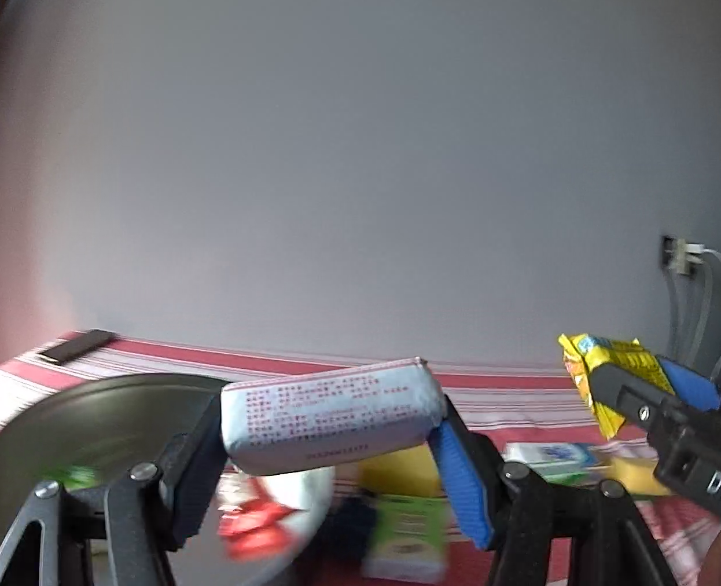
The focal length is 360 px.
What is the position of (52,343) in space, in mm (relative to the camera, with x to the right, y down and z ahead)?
(-544, 83, 449)

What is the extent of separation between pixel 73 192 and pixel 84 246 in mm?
114

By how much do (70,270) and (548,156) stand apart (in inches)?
36.04

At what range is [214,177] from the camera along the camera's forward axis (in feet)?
1.672

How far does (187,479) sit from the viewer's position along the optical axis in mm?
68

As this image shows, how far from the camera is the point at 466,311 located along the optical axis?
0.568m

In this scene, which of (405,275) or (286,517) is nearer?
(286,517)

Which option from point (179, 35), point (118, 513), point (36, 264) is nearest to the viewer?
point (118, 513)

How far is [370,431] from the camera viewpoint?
9.8 centimetres

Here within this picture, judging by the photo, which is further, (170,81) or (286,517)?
(170,81)

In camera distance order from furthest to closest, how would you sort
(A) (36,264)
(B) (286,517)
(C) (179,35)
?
(A) (36,264), (C) (179,35), (B) (286,517)

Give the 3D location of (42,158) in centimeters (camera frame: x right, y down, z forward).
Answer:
(-64.8, -29.6, 47.2)

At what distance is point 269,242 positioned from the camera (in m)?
0.533

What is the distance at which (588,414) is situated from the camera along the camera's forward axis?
40.3 centimetres

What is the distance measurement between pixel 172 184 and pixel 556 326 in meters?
0.716

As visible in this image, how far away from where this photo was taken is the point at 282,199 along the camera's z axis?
0.522 metres

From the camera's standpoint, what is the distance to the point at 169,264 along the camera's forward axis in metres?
0.531

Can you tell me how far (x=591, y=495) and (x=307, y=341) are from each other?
520 millimetres

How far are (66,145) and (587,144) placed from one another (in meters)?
1.004

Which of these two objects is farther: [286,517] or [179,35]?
[179,35]

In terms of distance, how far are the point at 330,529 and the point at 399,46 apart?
0.634 m

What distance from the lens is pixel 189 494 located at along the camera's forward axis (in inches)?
2.63

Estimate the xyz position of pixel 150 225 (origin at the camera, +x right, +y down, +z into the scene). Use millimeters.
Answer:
(-351, -119, 517)
